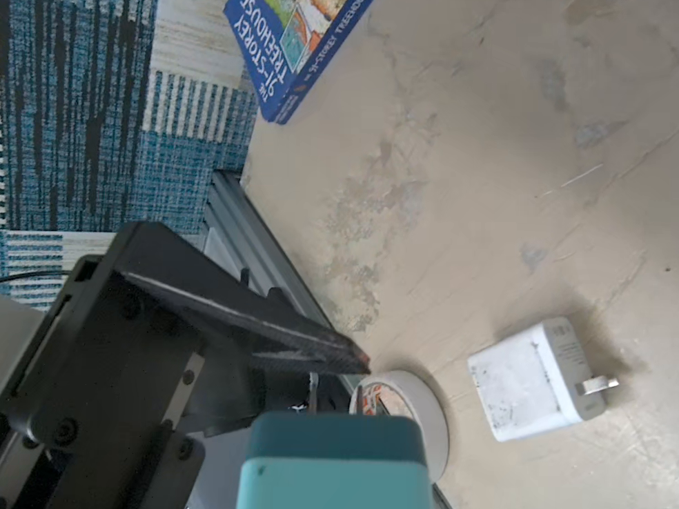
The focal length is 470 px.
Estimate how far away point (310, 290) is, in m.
0.48
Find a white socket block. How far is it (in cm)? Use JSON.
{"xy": [530, 374], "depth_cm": 26.1}
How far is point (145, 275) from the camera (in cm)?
14.2
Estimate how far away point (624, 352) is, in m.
0.25
